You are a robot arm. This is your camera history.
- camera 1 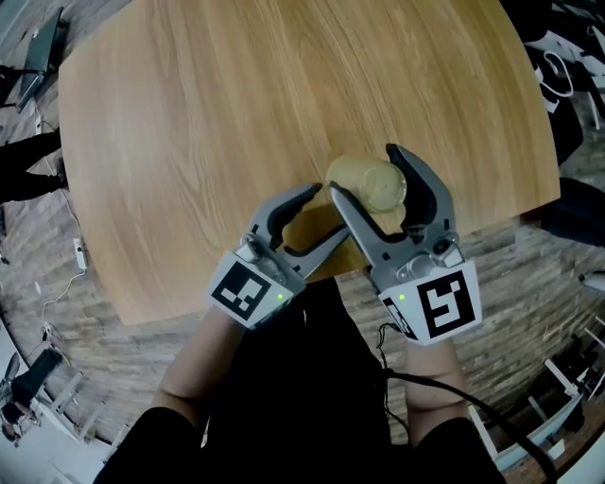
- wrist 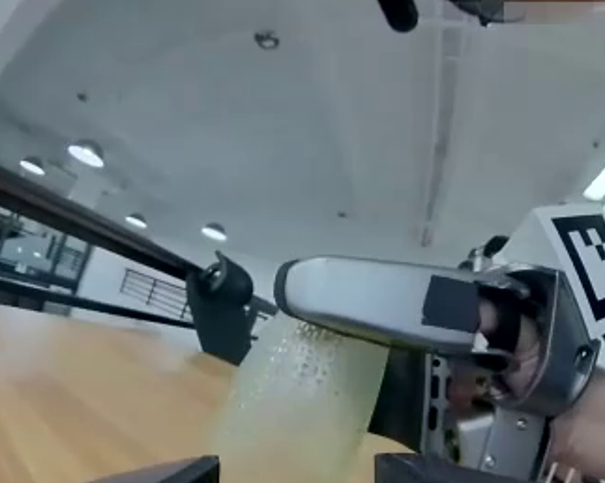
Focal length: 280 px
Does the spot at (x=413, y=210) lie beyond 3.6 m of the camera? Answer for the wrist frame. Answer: yes
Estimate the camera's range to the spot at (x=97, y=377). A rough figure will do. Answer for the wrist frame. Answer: 0.3 m
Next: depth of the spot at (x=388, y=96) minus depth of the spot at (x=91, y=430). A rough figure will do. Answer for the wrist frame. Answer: 2.7 m
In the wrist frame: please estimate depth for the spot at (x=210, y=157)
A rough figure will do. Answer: 4.9 m
